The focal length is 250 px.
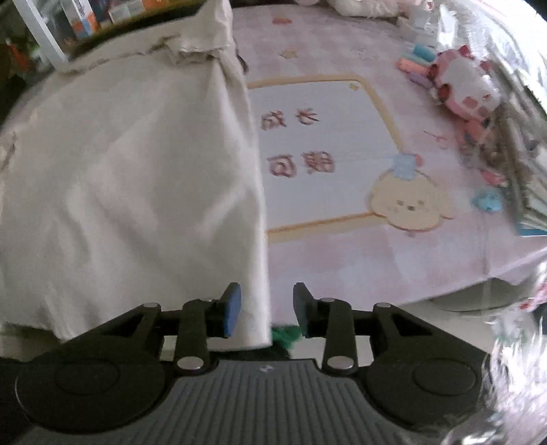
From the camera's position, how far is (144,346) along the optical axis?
6.1 cm

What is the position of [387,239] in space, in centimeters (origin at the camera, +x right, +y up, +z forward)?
(11.1, -1.1, 21.2)

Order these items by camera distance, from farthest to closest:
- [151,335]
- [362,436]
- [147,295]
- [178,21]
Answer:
[178,21]
[147,295]
[151,335]
[362,436]

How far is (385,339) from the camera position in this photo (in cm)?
6.5

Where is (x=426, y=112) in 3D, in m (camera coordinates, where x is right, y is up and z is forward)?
(0.217, 0.155, 0.266)

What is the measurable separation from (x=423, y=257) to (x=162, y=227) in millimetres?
244

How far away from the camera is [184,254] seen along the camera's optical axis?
21.4cm

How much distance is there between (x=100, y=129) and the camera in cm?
28.0

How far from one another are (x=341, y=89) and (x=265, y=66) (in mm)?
110

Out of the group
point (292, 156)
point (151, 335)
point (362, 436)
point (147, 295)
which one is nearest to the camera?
point (362, 436)

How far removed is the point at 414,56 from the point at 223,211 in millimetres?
409

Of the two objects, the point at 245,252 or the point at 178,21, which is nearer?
the point at 245,252

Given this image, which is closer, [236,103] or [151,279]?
[151,279]

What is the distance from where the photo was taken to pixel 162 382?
1.85 inches

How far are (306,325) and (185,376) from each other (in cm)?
5.3

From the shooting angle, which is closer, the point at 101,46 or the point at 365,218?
the point at 365,218

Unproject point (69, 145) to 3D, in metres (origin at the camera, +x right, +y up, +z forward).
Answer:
(-0.282, 0.119, 0.277)

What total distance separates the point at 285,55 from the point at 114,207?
309 mm

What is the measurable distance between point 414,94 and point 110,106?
440 millimetres

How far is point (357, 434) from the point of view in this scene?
0.109ft

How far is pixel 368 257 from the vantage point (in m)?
0.207

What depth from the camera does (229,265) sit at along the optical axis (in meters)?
0.205

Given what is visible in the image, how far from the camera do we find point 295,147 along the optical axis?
25.0 centimetres
